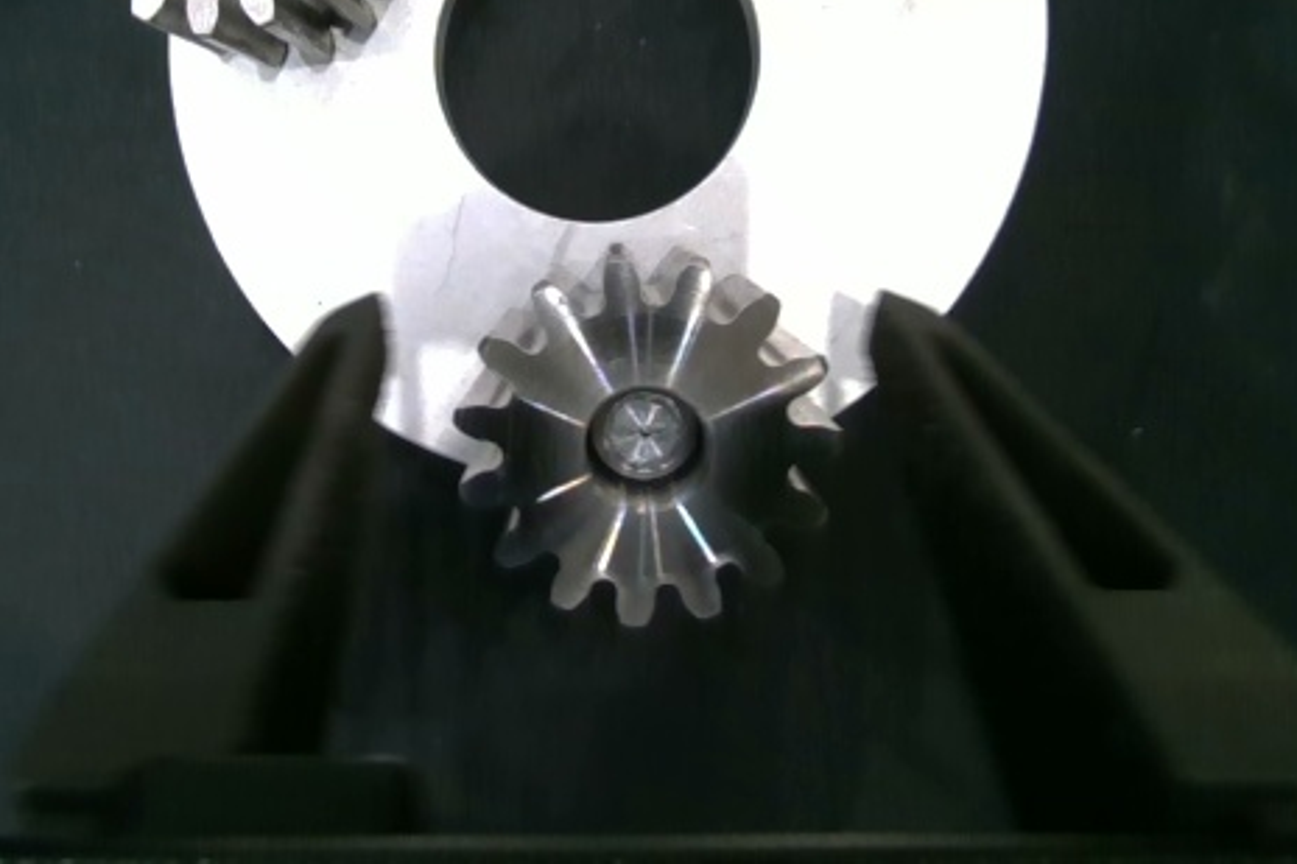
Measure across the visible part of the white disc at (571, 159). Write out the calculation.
Real span ≈ 13.0 cm
Endpoints: (185, 159), (1024, 159)
Span in pixels = 1024 - 185 = 839 px
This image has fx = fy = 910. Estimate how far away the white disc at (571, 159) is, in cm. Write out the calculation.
Distance from the camera = focal length * real span / span in pixels = 910 * 13.0 / 839 = 14.1 cm
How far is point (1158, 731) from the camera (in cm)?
6.7
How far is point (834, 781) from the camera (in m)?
0.16
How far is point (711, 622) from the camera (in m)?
0.16
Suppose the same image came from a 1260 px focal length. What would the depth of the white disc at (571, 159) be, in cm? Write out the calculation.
Distance from the camera = focal length * real span / span in pixels = 1260 * 13.0 / 839 = 19.5 cm
